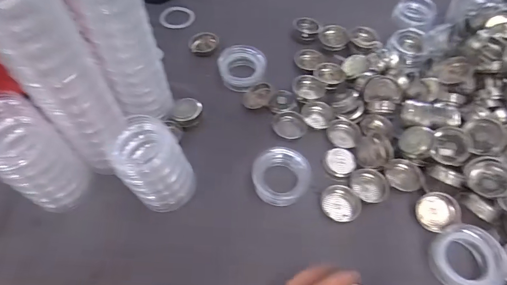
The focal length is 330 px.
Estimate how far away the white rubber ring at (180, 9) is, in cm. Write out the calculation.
Opposite edges: (158, 17), (195, 17)
Physical span ≈ 6.6 cm
Apparent span = 195 - 158 = 37 px
Distance from the camera = focal length × physical span / apparent span = 330 × 6.6 / 37 = 58.9 cm
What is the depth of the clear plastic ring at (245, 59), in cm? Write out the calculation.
Opposite edges: (217, 65), (267, 65)
Physical span ≈ 7.5 cm
Apparent span = 267 - 217 = 50 px
Distance from the camera = focal length × physical span / apparent span = 330 × 7.5 / 50 = 49.5 cm
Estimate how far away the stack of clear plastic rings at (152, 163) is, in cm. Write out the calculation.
Opposite edges: (126, 118), (194, 191)
Physical span ≈ 11.3 cm
Apparent span = √((194 - 126)² + (191 - 118)²) = 100 px
Distance from the camera = focal length × physical span / apparent span = 330 × 11.3 / 100 = 37.3 cm
